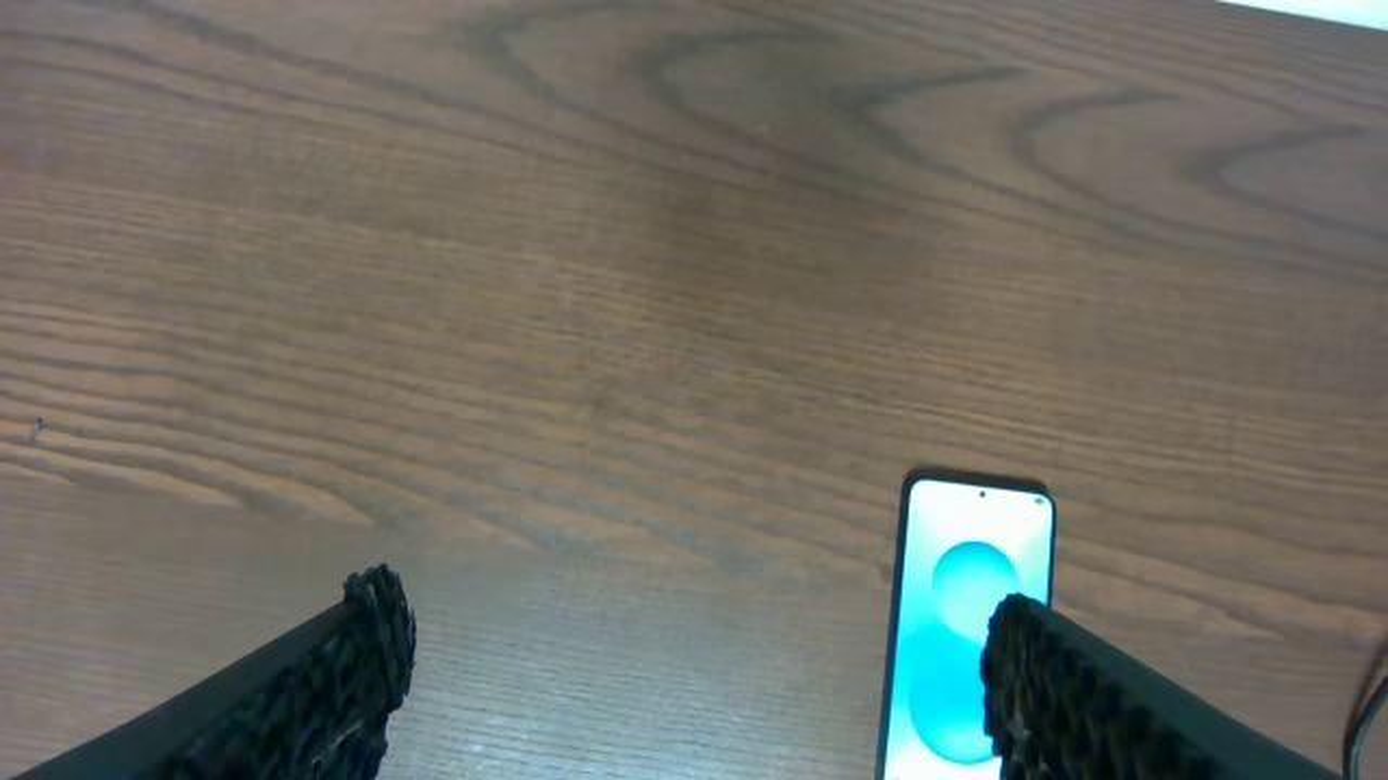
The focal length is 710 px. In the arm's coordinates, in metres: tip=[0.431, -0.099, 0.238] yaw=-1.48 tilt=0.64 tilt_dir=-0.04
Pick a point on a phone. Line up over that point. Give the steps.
Phone: at (977, 531)
Going straight down, the gripper lands at: (646, 549)
Gap right in the picture ≈ 0.161 m
Gap up in the picture ≈ 0.009 m
Picture right, in the arm's axes = (cos(yaw), sin(yaw)) = (cos(-1.48), sin(-1.48)) = (0.091, -0.996)
Picture up, in the arm's axes = (-sin(yaw), cos(yaw)) = (0.996, 0.091)
Move = gap right × picture right + gap up × picture up = 0.161 × (0.091, -0.996) + 0.009 × (0.996, 0.091) = (0.024, -0.160) m
New position = tip + move = (0.431, -0.099) + (0.024, -0.160) = (0.455, -0.259) m
Length of the move = √(0.024² + (-0.160)²) = 0.162 m
Lined up before moving (within 0.02 m)? 0.162 ≥ 0.02, so no
